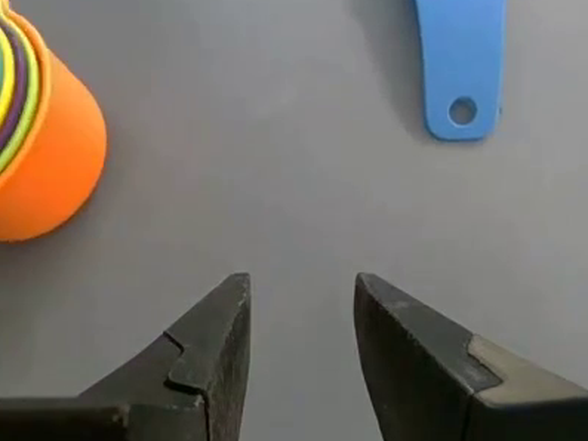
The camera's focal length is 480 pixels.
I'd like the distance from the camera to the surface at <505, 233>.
Around 213 mm.
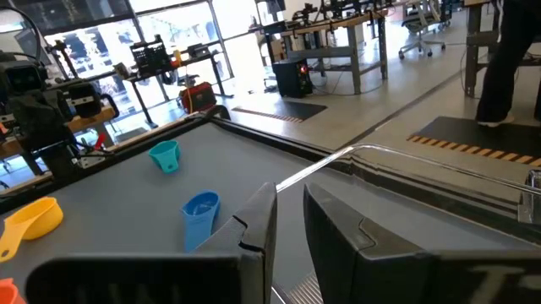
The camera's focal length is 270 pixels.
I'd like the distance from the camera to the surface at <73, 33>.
Around 3377 mm.
